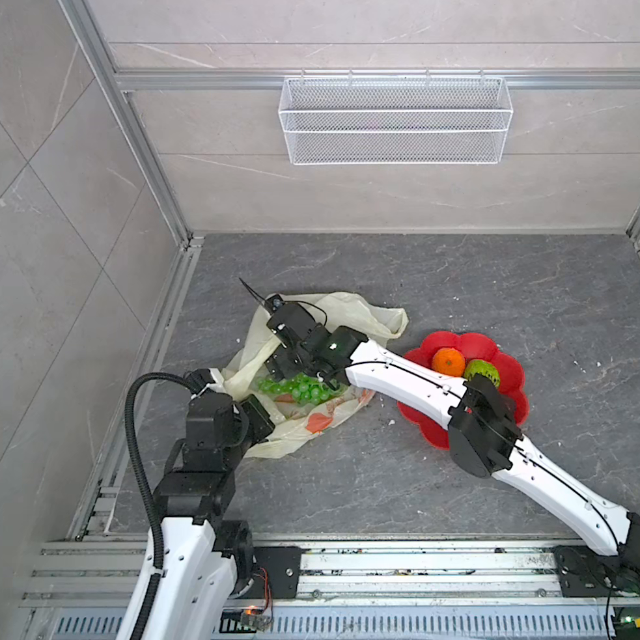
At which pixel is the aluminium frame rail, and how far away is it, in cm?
(191, 244), 124.3 cm
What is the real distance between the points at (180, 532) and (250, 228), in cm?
84.7
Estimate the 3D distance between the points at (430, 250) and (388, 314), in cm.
29.6
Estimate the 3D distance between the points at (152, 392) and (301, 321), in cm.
42.5
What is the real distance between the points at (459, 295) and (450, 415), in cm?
50.0
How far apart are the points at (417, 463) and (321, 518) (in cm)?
19.0
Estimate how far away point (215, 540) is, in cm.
57.0
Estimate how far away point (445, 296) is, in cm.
110.4
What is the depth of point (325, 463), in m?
0.865
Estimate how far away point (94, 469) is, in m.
0.906
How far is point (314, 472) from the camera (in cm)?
85.6
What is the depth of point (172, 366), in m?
0.990
